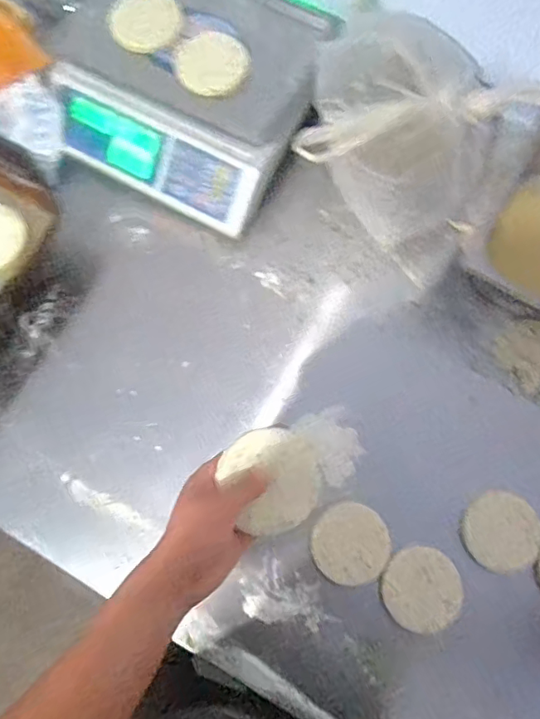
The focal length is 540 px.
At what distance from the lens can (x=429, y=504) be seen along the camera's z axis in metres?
0.687

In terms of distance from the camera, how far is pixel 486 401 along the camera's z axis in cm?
71.6

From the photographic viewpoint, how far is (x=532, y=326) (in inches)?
28.89

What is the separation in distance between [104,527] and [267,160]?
525 millimetres

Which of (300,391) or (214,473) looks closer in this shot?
(214,473)

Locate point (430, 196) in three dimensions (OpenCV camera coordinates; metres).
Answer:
(0.208, -0.211, 0.692)

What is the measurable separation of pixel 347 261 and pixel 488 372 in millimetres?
250

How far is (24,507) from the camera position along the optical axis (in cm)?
69.5

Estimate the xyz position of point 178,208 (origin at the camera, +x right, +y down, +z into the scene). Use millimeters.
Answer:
(-130, -216, 769)

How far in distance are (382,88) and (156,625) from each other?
631mm

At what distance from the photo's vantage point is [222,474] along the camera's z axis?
47.9 centimetres

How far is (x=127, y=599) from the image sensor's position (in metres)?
0.412

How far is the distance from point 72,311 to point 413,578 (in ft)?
1.886

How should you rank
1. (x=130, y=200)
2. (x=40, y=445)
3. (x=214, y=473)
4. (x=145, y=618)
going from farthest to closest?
(x=130, y=200)
(x=40, y=445)
(x=214, y=473)
(x=145, y=618)

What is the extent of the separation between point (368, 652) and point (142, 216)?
658 millimetres

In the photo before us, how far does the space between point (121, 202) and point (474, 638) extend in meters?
0.748

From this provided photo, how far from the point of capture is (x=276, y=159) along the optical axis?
73.1cm

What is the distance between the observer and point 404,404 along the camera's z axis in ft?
2.378

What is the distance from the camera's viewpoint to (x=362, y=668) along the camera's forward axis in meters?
0.639

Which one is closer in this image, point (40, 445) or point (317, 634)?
point (317, 634)

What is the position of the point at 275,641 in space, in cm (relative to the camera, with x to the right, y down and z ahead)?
(0.7, 34.2, 65.2)

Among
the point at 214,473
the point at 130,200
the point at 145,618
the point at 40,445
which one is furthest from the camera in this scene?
the point at 130,200
